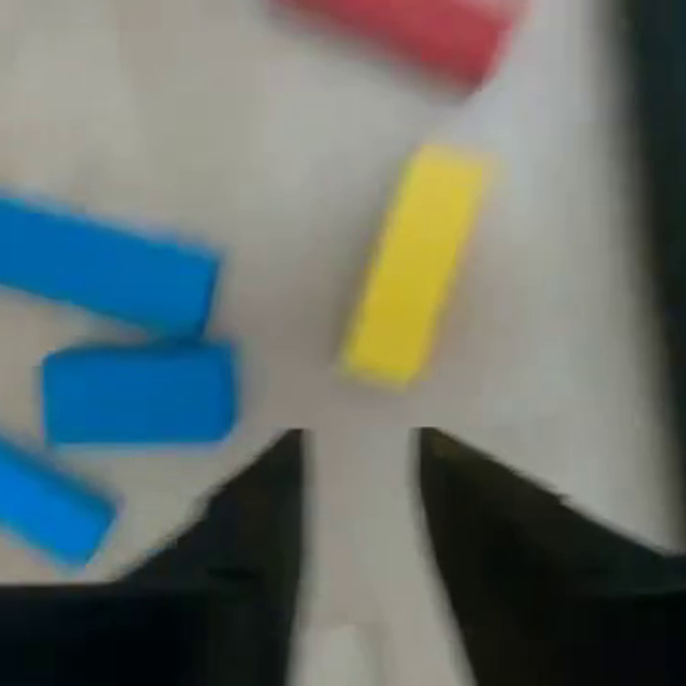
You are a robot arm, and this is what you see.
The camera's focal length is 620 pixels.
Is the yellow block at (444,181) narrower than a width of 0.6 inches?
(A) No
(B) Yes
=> A
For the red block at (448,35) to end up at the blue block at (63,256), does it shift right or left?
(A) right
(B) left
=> B
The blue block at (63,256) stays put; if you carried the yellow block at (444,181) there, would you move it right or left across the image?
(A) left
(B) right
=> A
